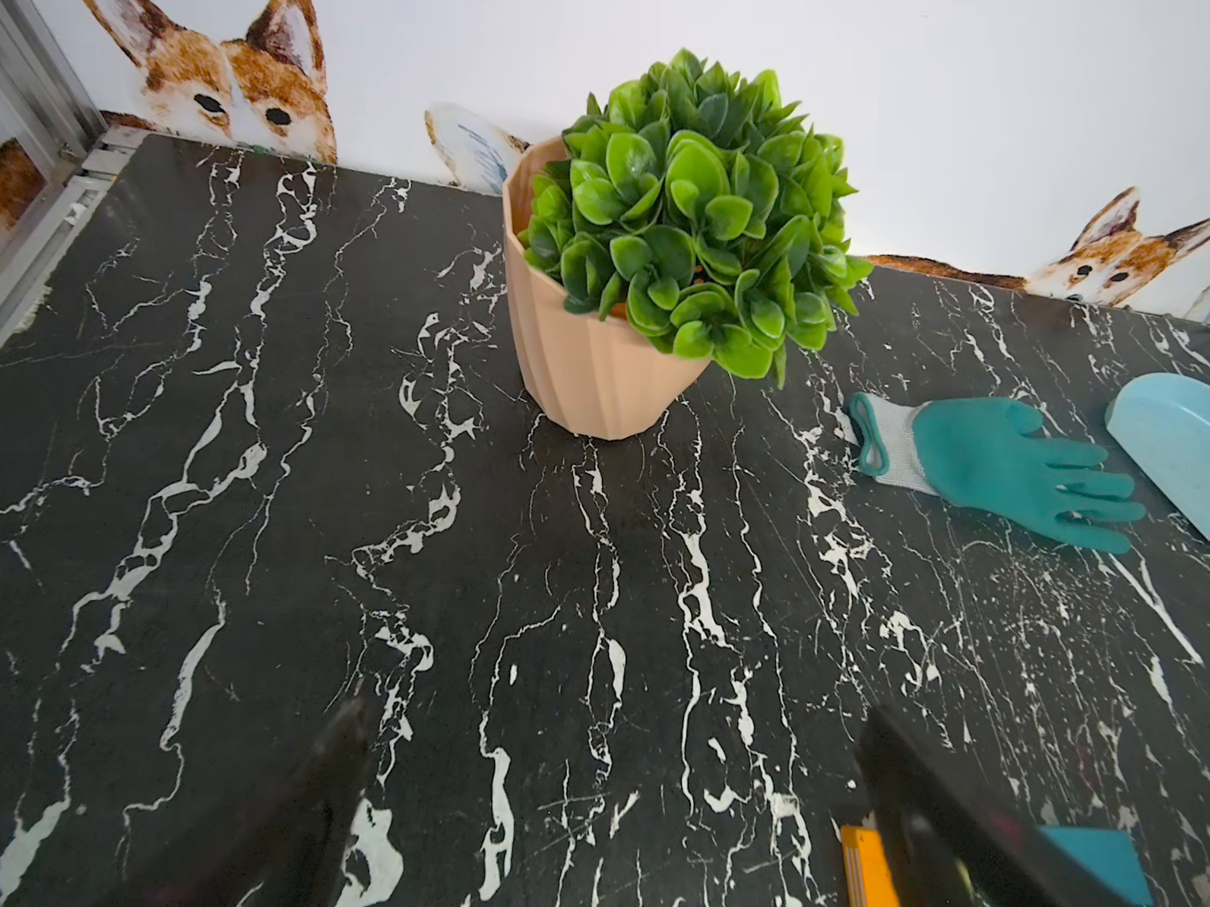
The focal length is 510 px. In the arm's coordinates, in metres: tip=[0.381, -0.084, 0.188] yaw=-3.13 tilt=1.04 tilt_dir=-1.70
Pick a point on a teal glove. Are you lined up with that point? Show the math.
Teal glove: at (951, 447)
Where the gripper would land if it went straight down: (532, 765)
Gap right in the image: about 0.278 m
Gap up in the image: about 0.185 m
Image right, in the arm's axes = (cos(yaw), sin(yaw)) = (cos(-3.13), sin(-3.13)) = (-1.000, -0.012)
Image up, in the arm's axes = (-sin(yaw), cos(yaw)) = (0.012, -1.000)
Move = gap right * image right + gap up * image up = 0.278 * (-1.000, -0.012) + 0.185 * (0.012, -1.000) = (-0.276, -0.188) m
New position = tip + move = (0.381, -0.084) + (-0.276, -0.188) = (0.105, -0.272) m
Length of the move = sqrt((-0.276)^2 + (-0.188)^2) = 0.334 m
Lined up (within 0.02 m)? 0.334 >= 0.02, so no
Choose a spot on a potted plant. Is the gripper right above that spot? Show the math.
Potted plant: at (673, 216)
Where the gripper would land if it went straight down: (532, 765)
Gap right in the image: about 0.023 m
Gap up in the image: about 0.166 m
Image right, in the arm's axes = (cos(yaw), sin(yaw)) = (cos(-3.13), sin(-3.13)) = (-1.000, -0.012)
Image up, in the arm's axes = (-sin(yaw), cos(yaw)) = (0.012, -1.000)
Move = gap right * image right + gap up * image up = 0.023 * (-1.000, -0.012) + 0.166 * (0.012, -1.000) = (-0.021, -0.166) m
New position = tip + move = (0.381, -0.084) + (-0.021, -0.166) = (0.360, -0.250) m
Length of the move = sqrt((-0.021)^2 + (-0.166)^2) = 0.167 m
Lined up (within 0.02 m)? 0.167 >= 0.02, so no
